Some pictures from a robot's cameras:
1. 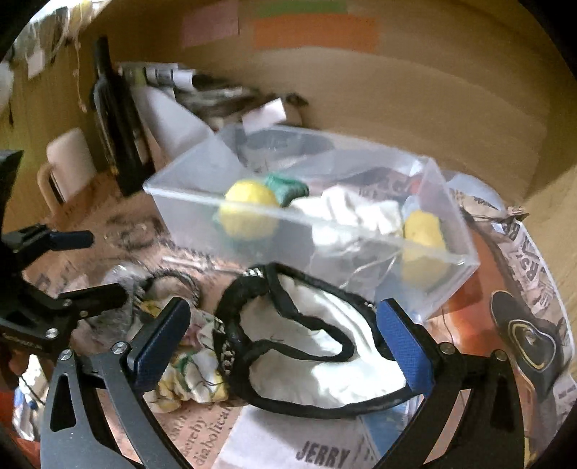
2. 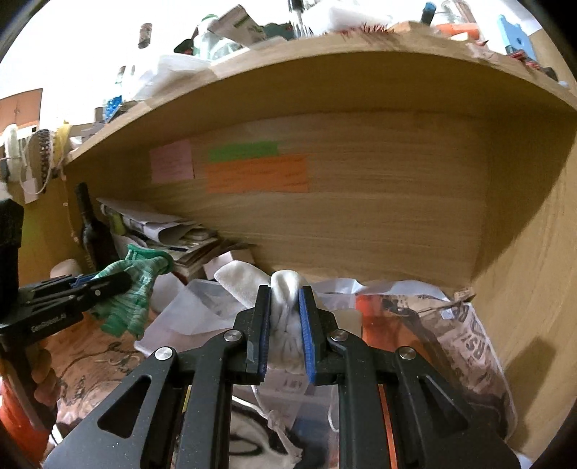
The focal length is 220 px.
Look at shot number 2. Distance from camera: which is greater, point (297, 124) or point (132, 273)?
point (297, 124)
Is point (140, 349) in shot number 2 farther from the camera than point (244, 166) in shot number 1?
nope
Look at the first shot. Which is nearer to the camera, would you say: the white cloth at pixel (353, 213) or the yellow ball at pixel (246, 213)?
the yellow ball
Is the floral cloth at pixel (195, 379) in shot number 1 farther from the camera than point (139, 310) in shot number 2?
nope
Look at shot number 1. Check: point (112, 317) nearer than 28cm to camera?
yep
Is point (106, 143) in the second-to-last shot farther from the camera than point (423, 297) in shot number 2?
nope
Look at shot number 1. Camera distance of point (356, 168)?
25.6cm
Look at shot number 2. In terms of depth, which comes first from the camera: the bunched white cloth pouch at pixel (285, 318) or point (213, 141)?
the bunched white cloth pouch at pixel (285, 318)
